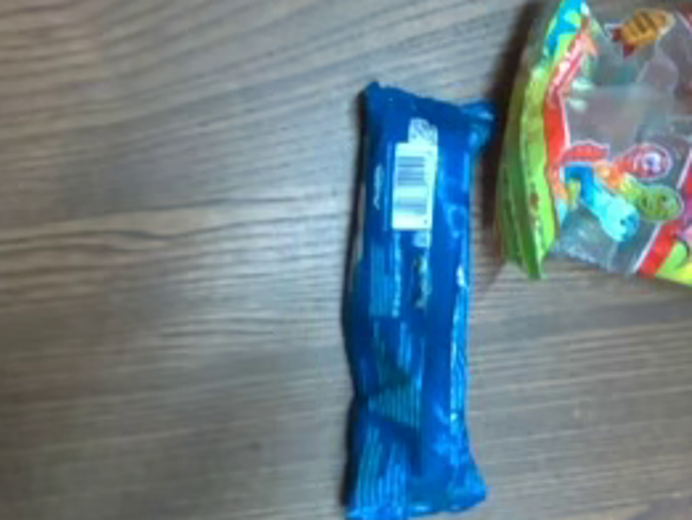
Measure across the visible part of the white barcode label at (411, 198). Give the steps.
True size ≈ 3.7 cm
Edges: (410, 230), (415, 143)
Size in pixels = √((415 - 410)² + (230 - 143)²) = 87 px
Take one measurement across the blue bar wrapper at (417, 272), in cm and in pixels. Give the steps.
True size ≈ 18.0 cm
Edges: (412, 516), (421, 100)
Size in pixels = √((421 - 412)² + (516 - 100)²) = 416 px
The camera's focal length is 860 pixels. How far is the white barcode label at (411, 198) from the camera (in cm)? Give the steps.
Distance from the camera = focal length · true size / size in pixels = 860 · 3.7 / 87 = 36.6 cm
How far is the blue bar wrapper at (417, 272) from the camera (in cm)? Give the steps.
Distance from the camera = focal length · true size / size in pixels = 860 · 18.0 / 416 = 37.2 cm
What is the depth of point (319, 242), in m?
0.392
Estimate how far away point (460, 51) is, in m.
0.402
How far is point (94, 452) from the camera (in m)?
0.382
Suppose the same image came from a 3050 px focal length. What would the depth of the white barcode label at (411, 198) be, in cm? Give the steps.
Distance from the camera = focal length · true size / size in pixels = 3050 · 3.7 / 87 = 129.7 cm
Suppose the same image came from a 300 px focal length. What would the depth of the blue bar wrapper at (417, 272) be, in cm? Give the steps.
Distance from the camera = focal length · true size / size in pixels = 300 · 18.0 / 416 = 13.0 cm
